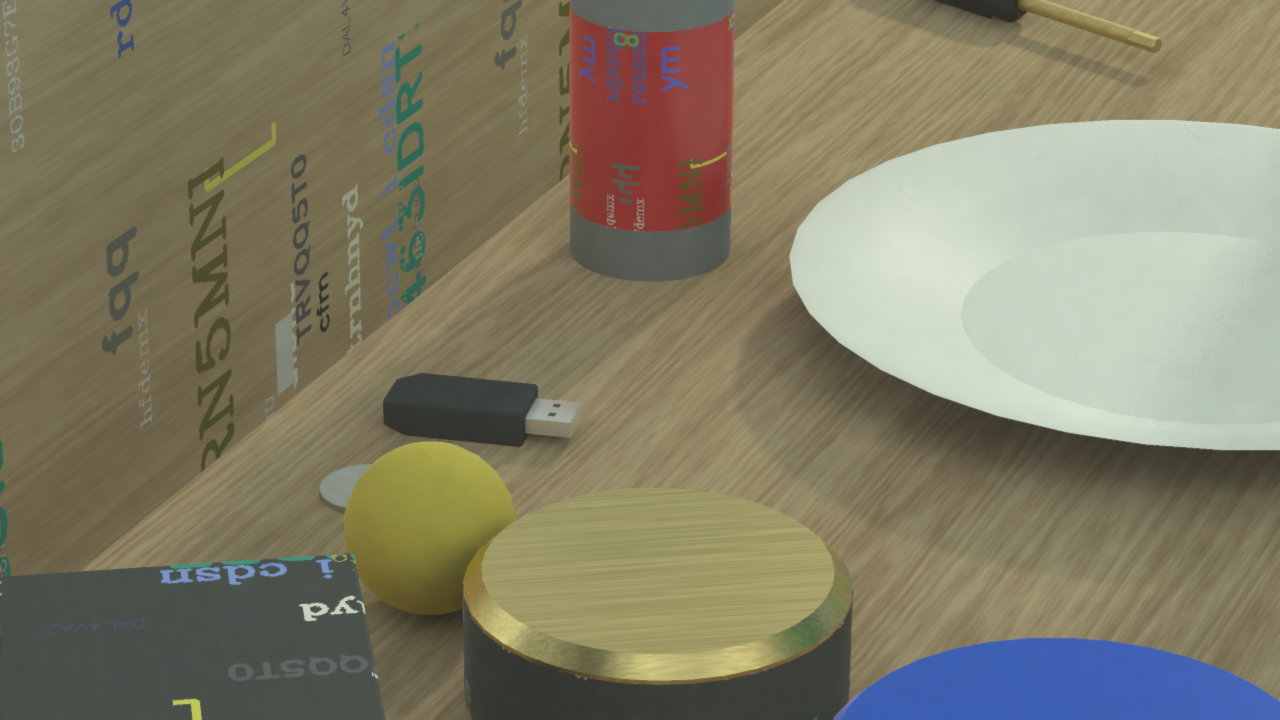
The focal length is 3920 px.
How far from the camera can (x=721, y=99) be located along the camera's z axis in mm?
1069

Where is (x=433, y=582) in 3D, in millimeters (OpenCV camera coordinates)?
(-47, 50, 887)

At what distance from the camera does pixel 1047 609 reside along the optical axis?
911mm

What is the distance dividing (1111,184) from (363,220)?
47.7 centimetres

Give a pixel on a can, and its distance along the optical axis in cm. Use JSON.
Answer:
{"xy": [656, 613], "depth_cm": 83.6}

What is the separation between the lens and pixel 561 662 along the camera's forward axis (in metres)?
0.823

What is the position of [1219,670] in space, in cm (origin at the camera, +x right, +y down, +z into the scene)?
(9.0, 4.8, 60.8)

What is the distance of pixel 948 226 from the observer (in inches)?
42.90

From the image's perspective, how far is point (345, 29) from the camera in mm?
1485

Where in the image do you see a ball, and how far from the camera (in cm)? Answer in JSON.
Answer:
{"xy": [423, 524], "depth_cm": 88.3}

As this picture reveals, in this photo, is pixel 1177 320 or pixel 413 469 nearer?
pixel 413 469

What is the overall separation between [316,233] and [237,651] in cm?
73.8

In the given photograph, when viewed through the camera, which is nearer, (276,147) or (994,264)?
(994,264)

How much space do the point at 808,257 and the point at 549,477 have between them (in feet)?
0.384

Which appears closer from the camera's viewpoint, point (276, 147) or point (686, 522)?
point (686, 522)

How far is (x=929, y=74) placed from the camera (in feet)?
4.024

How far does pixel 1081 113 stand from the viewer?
1.197m

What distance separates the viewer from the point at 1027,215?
1.103 m

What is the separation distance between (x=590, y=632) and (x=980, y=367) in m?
0.219
